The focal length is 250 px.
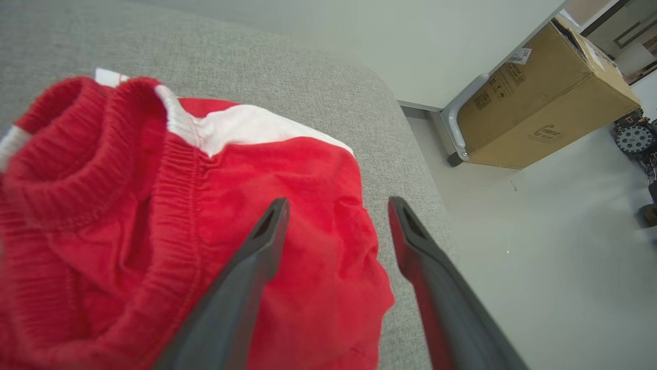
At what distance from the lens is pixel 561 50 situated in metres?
0.721

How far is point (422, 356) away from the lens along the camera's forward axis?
152 mm

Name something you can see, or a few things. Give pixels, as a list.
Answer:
- brown cardboard box [539, 103]
